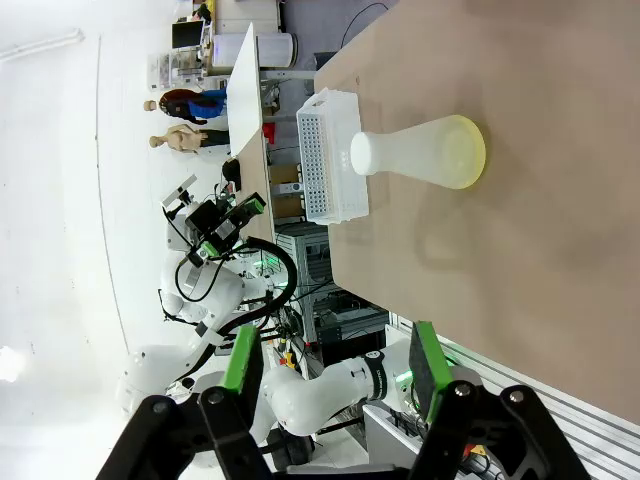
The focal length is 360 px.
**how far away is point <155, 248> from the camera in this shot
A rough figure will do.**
3.7 m

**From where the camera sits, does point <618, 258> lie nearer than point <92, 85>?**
yes

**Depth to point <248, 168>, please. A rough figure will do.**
2.0 m

